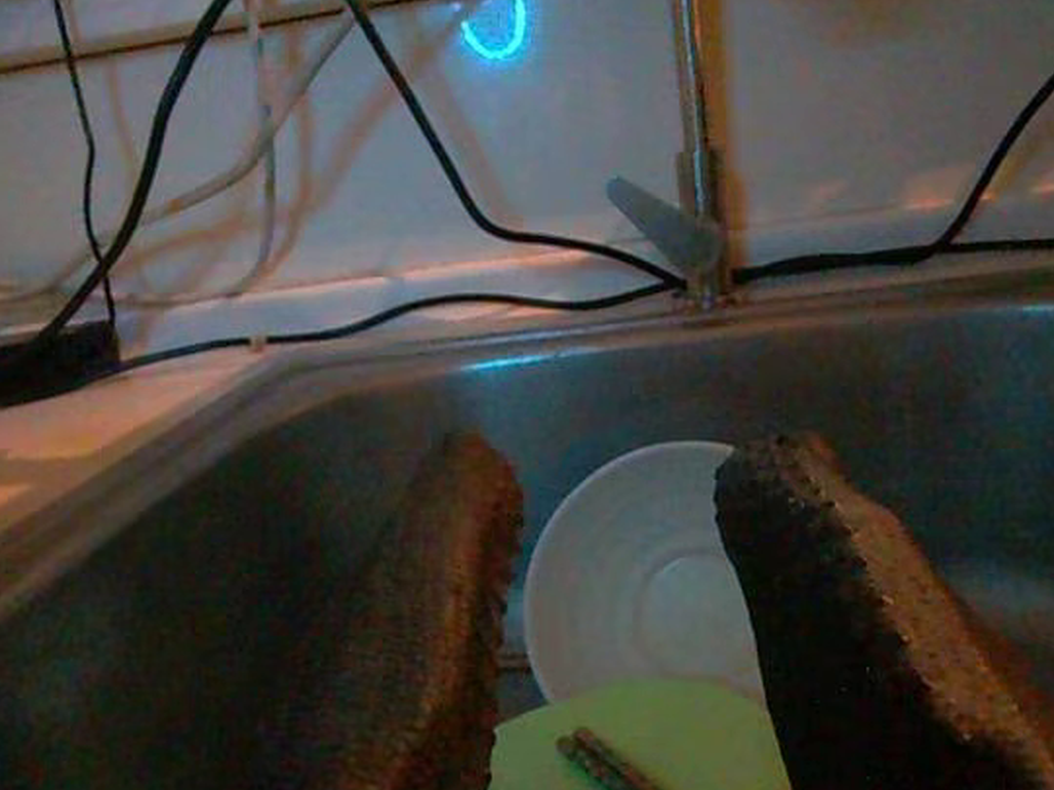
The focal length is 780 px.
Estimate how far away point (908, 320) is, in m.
0.430
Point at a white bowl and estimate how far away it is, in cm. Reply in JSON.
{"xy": [633, 584], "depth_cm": 42.4}
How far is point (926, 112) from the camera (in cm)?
47.5
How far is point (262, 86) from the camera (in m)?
0.482
